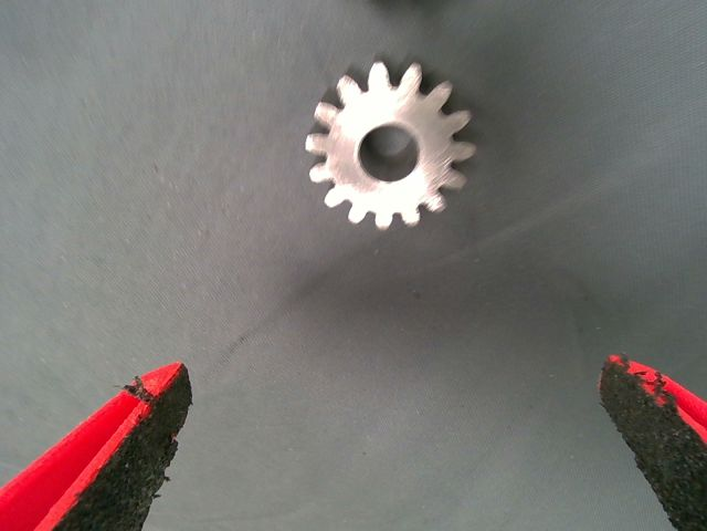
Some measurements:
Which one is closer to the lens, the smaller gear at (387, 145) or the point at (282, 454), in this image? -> smaller gear at (387, 145)
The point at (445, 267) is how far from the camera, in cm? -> 15.1
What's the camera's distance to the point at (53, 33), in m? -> 0.118
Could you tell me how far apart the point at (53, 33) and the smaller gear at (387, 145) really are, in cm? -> 9.9
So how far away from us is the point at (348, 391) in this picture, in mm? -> 185
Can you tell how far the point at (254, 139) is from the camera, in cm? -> 13.2
